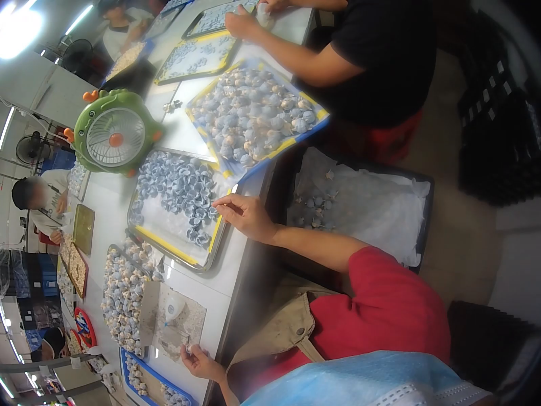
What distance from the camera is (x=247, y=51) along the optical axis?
514 millimetres

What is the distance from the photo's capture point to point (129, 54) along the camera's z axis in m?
0.755

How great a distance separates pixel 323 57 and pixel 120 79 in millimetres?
832

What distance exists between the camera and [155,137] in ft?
1.815

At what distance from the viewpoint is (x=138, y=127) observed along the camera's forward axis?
55.4 centimetres

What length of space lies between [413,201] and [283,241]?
18.17 inches

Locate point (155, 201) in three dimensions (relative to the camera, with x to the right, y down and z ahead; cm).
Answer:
(-32.5, -0.3, 52.5)

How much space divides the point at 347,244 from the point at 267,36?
0.530 meters

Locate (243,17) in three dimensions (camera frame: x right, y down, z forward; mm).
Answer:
(-68, -516, 398)

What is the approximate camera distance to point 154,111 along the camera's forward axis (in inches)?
24.54

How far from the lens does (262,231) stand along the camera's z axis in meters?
0.374

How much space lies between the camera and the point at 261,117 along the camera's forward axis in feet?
1.328

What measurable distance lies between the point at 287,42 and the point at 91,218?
3.316ft

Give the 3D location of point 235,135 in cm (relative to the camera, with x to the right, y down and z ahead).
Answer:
(-7.5, -14.8, 43.5)

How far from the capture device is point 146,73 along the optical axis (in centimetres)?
62.4

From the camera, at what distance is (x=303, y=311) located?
302mm
